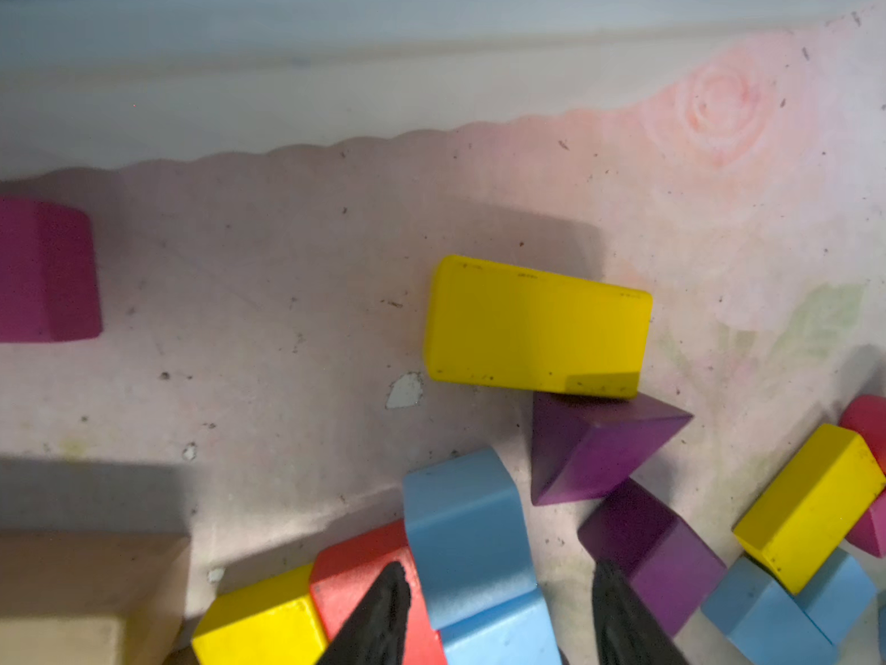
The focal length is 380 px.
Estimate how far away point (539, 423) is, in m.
0.119
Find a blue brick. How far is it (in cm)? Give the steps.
Position in the image: (462, 503)
Edge pixels: (412, 553), (524, 522)
Apparent size = sqrt((524 - 412)^2 + (553 - 522)^2) = 116 px
Actual size: about 2.9 cm
Depth = focal length * actual size / apparent size = 380 * 2.9 / 116 = 9.5 cm
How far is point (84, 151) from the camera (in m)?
0.085
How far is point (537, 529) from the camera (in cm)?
13.3
